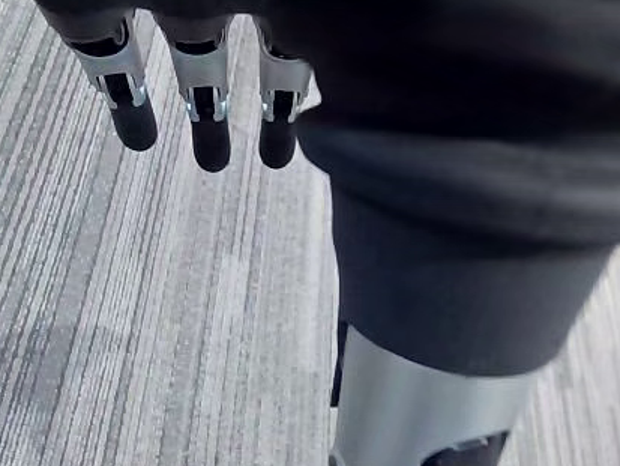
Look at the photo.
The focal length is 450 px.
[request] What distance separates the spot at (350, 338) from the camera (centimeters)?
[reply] It's 8.6 centimeters away.
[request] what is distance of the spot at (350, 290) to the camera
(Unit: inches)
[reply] I'd say 3.2 inches.
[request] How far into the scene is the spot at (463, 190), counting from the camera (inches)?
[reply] Roughly 2.2 inches from the viewpoint.
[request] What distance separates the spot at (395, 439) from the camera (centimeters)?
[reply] 8.8 centimeters from the camera.
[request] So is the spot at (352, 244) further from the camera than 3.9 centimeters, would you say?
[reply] yes
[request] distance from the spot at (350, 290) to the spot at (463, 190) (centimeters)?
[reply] approx 3.3 centimeters
